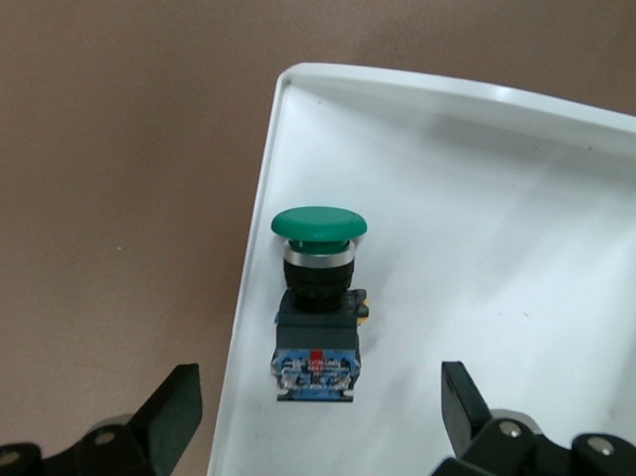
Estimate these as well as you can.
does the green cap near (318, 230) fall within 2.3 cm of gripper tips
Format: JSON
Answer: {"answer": false}
